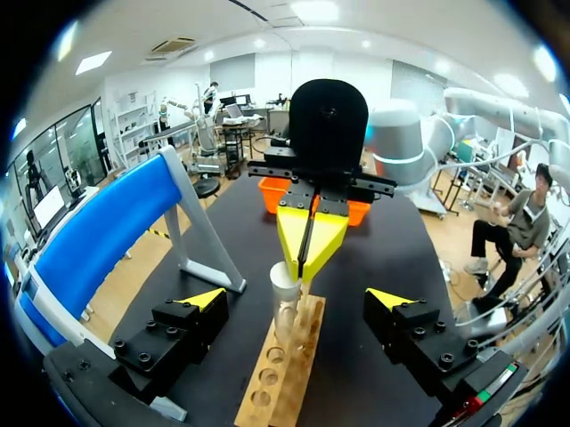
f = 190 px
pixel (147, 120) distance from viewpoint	296.3 centimetres.
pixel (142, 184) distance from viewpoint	16.0 centimetres.
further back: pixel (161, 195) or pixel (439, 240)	Pixel (439, 240).
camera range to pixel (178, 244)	31.5 centimetres.
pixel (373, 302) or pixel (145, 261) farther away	Pixel (145, 261).
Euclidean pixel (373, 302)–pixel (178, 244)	34.9 centimetres.
